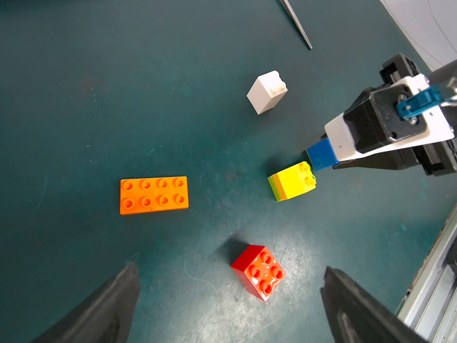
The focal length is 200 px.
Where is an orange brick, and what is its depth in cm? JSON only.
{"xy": [153, 193], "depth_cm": 19.5}
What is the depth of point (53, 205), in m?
0.173
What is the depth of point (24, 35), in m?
0.205
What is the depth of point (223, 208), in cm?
22.1
